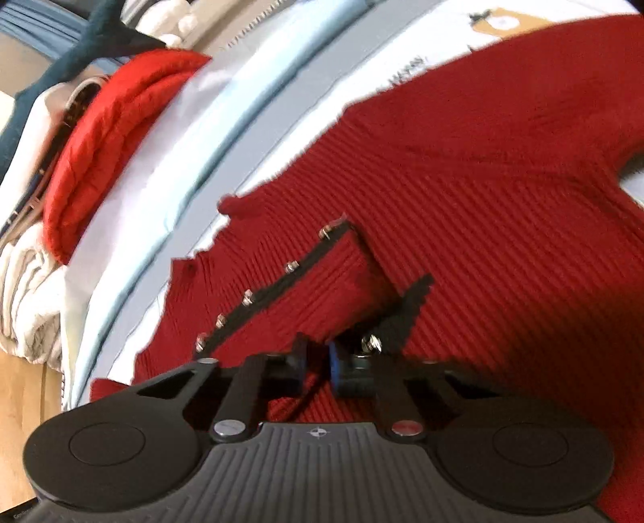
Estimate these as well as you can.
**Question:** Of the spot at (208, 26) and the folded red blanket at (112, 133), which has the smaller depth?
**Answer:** the folded red blanket at (112, 133)

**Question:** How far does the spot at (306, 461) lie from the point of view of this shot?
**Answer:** roughly 48 millimeters

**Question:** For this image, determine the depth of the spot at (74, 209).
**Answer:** roughly 486 millimeters

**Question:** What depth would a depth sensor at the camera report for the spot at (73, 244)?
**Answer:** roughly 543 millimeters

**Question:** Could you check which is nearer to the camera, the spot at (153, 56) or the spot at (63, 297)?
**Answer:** the spot at (153, 56)

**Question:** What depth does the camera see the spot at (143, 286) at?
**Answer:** roughly 528 millimeters

